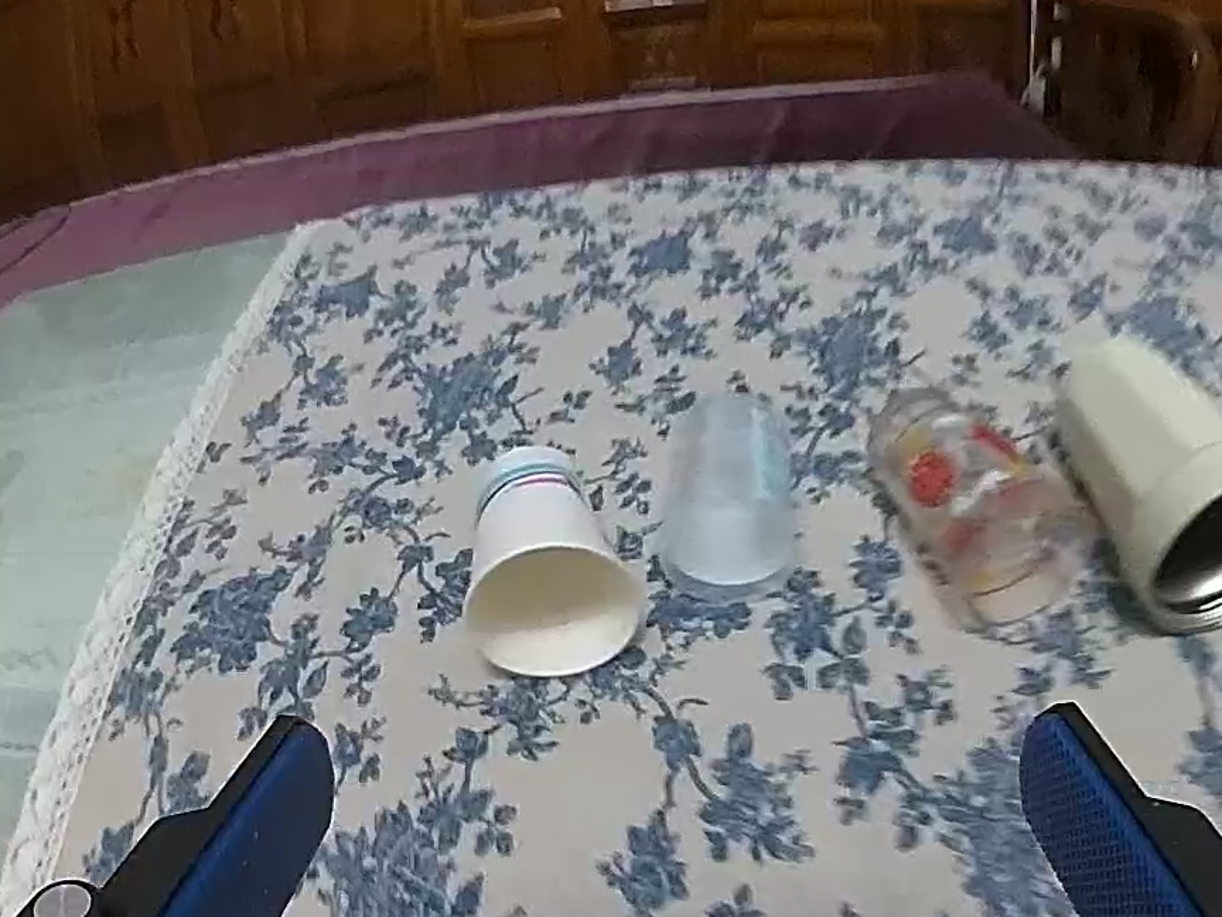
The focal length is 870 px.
To find the white paper cup located at (x=546, y=573) in the image after spotting the cream steel-lined cup located at (x=1177, y=476), should I look left or right?
Answer:
left
To get the cream steel-lined cup located at (x=1177, y=476) more centred, should the arm rotate the camera a bit left?
Answer:
no
